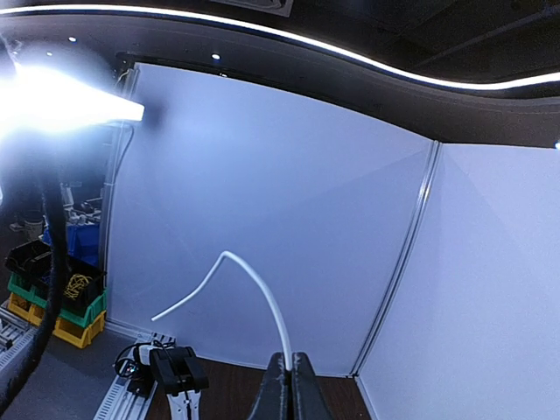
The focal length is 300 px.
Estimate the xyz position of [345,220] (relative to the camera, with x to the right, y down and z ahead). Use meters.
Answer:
(0.196, 0.042, 0.947)

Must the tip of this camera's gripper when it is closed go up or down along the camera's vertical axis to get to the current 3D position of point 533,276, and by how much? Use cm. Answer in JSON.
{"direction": "down", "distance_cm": 8.9}

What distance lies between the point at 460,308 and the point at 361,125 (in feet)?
2.017

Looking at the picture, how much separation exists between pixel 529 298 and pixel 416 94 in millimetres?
3568

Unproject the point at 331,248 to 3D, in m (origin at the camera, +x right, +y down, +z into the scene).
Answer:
(0.153, 0.131, 0.960)

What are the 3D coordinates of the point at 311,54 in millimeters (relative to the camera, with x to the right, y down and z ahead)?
(308, -1770, 3116)

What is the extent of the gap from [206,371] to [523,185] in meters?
1.075

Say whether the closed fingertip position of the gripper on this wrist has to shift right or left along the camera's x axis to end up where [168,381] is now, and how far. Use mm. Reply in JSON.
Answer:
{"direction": "left", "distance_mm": 209}

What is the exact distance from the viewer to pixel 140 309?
0.936 meters

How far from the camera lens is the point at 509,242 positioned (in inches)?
21.53

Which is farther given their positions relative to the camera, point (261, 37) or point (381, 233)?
point (261, 37)

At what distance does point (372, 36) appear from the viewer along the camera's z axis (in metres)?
2.577

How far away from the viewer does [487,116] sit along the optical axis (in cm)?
286.5

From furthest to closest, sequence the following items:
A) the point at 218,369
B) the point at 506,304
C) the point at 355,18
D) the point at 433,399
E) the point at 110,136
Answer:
1. the point at 355,18
2. the point at 218,369
3. the point at 110,136
4. the point at 433,399
5. the point at 506,304

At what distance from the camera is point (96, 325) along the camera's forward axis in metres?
0.822

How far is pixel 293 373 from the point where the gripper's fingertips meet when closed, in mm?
16

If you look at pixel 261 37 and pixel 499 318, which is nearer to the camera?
pixel 499 318

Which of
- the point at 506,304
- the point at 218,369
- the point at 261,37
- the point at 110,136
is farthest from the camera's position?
the point at 261,37

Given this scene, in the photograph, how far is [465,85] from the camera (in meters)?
2.527

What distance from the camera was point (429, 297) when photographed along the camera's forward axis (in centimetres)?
80.1

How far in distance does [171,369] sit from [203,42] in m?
3.552

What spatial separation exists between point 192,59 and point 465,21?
10.647 feet

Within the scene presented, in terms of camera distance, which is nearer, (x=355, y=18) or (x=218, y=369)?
(x=218, y=369)

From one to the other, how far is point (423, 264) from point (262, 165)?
60.1 centimetres

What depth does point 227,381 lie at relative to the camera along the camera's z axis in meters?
0.860

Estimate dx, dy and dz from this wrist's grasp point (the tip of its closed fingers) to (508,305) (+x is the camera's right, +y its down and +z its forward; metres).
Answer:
(0.492, 0.160, 0.407)

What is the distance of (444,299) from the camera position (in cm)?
72.9
